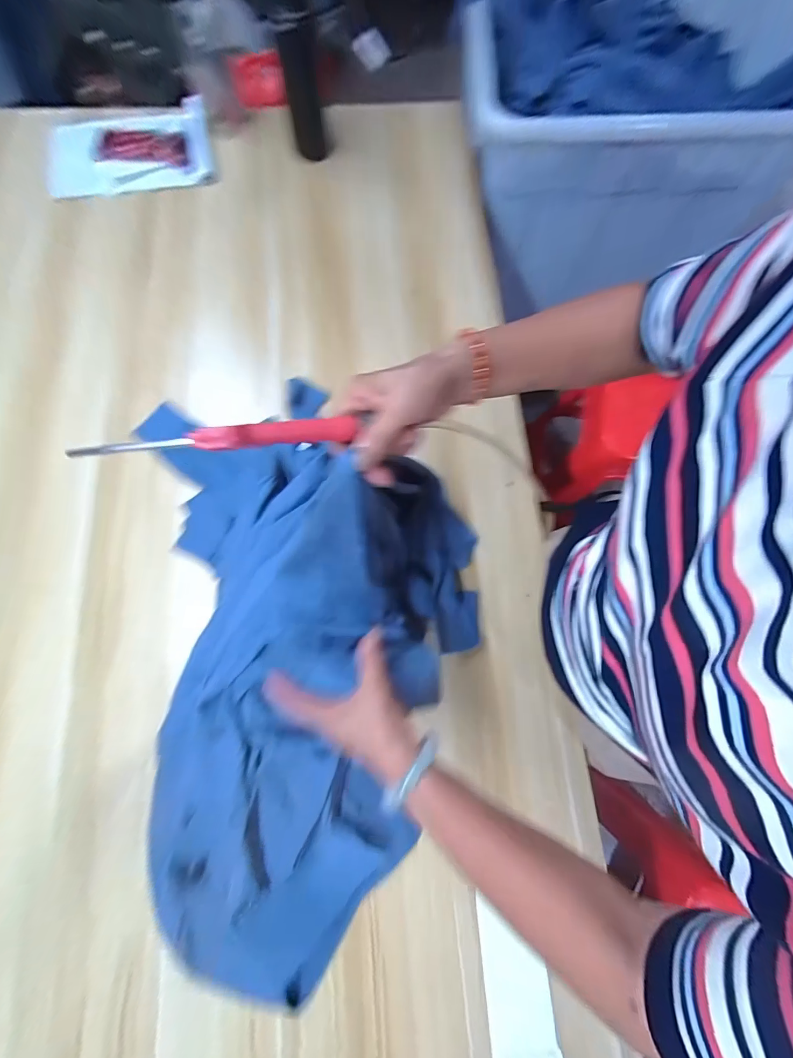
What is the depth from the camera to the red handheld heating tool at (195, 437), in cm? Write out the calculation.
Edges: (70, 449), (358, 434)
Actual span across the line of sight: about 21.8 cm
Span in the image = sqrt((358 - 70)^2 + (449 - 434)^2) = 288 px
Focal length: about 390 px
Distance = focal length * actual span / span in the image = 390 * 21.8 / 288 = 29.5 cm
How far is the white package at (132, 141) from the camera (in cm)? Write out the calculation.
Edges: (47, 172), (210, 138)
Actual span across the line of sight: about 31.4 cm
Span in the image = sqrt((210 - 47)^2 + (172 - 138)^2) = 167 px
Distance = focal length * actual span / span in the image = 390 * 31.4 / 167 = 73.3 cm
